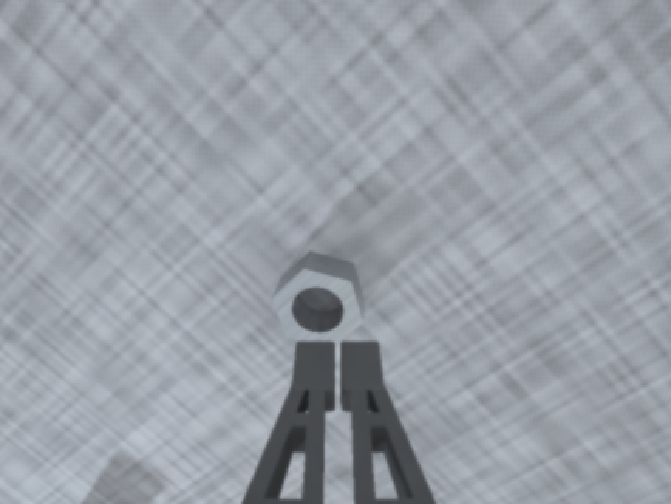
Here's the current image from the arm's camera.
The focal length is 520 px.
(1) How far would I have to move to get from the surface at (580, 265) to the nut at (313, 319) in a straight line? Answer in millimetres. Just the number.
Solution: 86
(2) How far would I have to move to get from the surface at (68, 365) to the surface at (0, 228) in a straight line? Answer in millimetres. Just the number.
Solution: 58
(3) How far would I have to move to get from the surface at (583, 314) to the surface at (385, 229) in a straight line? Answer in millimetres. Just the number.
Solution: 70
